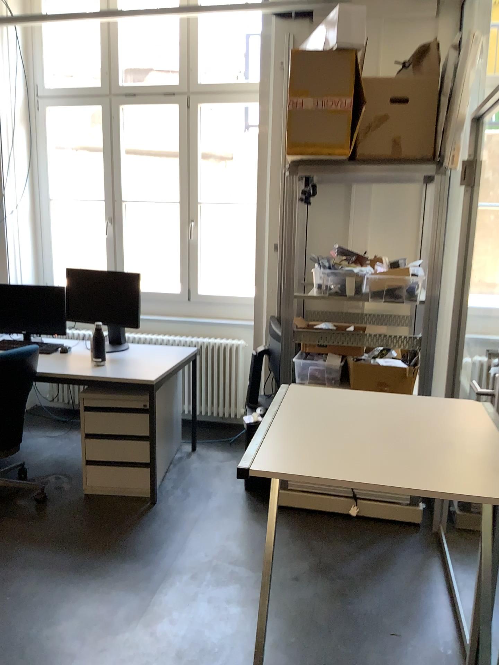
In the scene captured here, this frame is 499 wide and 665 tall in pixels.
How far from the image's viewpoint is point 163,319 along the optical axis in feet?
14.7

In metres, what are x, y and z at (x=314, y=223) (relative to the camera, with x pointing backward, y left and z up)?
(-3.55, -0.42, 0.65)

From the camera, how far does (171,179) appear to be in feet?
14.2

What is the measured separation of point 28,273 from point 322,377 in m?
2.73

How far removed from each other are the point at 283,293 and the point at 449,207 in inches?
36.2

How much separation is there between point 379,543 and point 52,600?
1564 mm

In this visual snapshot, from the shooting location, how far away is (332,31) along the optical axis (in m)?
2.41

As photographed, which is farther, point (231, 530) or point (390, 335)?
point (390, 335)

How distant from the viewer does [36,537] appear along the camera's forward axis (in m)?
2.76

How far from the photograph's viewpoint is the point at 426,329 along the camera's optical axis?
2916 mm

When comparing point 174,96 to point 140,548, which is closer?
point 140,548

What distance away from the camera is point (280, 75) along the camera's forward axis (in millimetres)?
3463

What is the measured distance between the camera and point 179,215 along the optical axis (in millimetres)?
4309

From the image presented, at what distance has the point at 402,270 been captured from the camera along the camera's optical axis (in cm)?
286

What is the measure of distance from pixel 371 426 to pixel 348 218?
2.40 m

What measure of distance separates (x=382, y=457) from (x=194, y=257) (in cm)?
346

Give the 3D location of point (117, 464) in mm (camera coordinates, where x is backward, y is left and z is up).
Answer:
(-3215, 763, -812)

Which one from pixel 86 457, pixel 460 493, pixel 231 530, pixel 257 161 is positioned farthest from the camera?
pixel 257 161

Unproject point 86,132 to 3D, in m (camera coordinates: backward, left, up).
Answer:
(-4.42, 1.30, 1.54)

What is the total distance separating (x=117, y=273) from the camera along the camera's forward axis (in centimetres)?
369

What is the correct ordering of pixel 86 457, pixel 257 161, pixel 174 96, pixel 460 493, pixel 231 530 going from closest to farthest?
pixel 460 493, pixel 231 530, pixel 86 457, pixel 257 161, pixel 174 96

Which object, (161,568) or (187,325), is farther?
(187,325)

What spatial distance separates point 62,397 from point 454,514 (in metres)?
3.29
